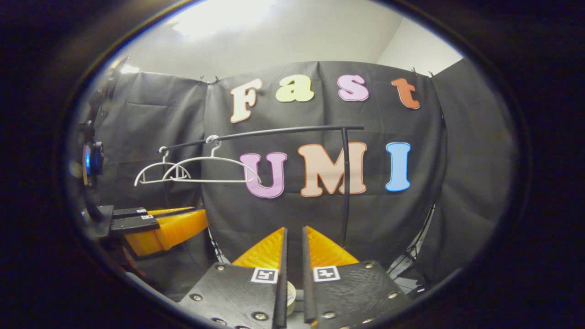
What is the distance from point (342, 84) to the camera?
0.708 metres

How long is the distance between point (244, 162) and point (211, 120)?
463 millimetres

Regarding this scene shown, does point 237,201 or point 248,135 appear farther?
point 237,201

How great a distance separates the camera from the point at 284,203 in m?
0.803

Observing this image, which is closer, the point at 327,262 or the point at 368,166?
the point at 327,262

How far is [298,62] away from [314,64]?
128 millimetres

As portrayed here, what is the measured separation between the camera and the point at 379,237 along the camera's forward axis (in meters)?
0.657

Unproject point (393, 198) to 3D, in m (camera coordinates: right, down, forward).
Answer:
(0.546, 0.190, 0.646)

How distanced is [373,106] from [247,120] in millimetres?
766

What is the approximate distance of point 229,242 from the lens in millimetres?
868

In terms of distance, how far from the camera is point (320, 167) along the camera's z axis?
0.726 meters

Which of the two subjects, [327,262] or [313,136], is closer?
[327,262]

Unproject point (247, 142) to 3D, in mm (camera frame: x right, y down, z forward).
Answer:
(-283, -181, 858)

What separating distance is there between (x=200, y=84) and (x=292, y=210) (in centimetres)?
137.6

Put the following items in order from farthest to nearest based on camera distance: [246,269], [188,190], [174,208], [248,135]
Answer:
[188,190] > [174,208] > [248,135] > [246,269]

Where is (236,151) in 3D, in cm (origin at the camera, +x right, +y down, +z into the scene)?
(-36.4, -11.8, 88.1)

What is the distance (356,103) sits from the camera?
2.267 ft

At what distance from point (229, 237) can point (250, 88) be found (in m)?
1.208

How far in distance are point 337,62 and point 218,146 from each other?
3.132 feet

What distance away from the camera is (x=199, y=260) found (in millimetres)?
692

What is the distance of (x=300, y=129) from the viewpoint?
44.2cm

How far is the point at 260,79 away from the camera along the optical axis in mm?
850

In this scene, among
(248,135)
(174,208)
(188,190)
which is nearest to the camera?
(248,135)
